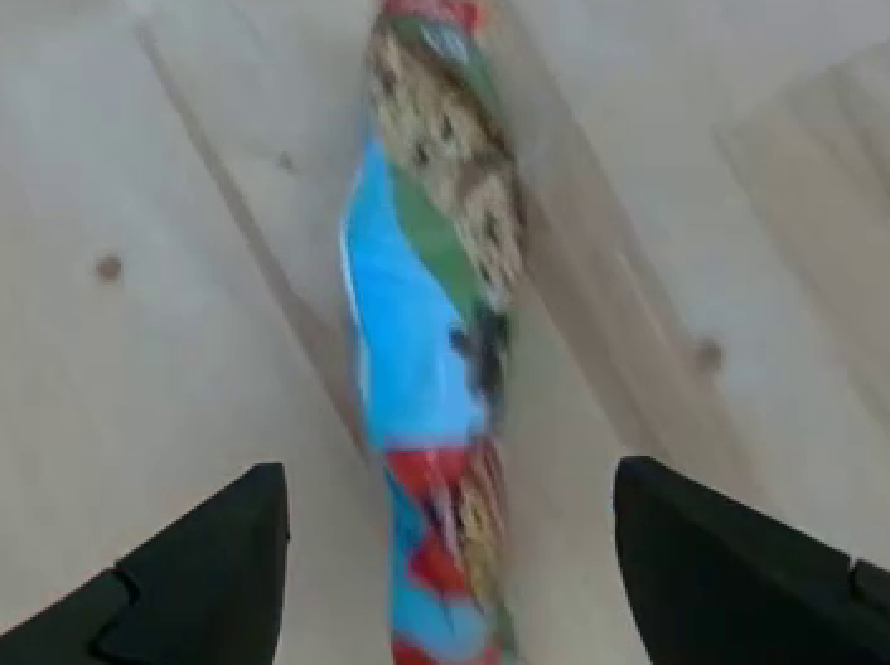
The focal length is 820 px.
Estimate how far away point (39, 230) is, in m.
0.169
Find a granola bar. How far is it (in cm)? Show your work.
Position in the image: (434, 348)
Endpoints: (354, 355), (505, 355)
Span in the image = 505 − 354 = 151 px
Physical span ≈ 2.6 cm
Depth = focal length × physical span ÷ span in the image = 820 × 2.6 ÷ 151 = 14.1 cm
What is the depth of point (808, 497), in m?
0.159
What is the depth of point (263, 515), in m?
0.089
